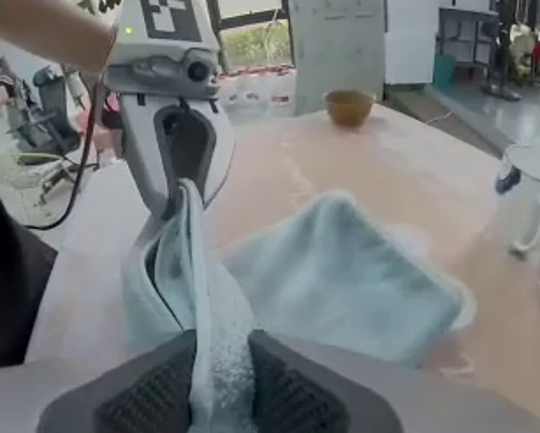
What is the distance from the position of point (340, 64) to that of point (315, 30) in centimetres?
41.0

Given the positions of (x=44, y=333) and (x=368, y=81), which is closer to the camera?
(x=44, y=333)

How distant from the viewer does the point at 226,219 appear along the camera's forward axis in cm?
33.6

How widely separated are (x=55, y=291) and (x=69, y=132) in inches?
99.61

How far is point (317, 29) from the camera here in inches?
87.77

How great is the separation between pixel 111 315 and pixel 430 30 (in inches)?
124.47

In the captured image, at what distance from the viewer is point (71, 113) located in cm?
199.8

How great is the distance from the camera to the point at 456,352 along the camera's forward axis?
0.602ft

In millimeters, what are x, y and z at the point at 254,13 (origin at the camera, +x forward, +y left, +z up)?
(2708, 118, 2441)

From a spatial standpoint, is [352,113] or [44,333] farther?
[352,113]

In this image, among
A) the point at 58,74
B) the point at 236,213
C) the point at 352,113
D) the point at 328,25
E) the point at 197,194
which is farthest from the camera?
the point at 328,25

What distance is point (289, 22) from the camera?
108.29 inches

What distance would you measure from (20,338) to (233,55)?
141.91 inches

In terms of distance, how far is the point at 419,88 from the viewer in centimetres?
246.3

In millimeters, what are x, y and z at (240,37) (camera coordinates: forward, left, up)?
(2906, 316, 2230)

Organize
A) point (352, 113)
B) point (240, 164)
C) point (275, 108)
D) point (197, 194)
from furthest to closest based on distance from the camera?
1. point (275, 108)
2. point (352, 113)
3. point (240, 164)
4. point (197, 194)

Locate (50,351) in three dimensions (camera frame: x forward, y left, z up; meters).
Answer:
(0.196, 0.213, -0.140)

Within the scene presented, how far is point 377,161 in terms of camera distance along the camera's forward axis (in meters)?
0.415

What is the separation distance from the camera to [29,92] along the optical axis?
222.5cm

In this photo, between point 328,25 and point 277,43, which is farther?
point 277,43

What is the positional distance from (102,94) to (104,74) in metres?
0.019

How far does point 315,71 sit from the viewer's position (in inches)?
98.34

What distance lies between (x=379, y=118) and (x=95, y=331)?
0.621 meters
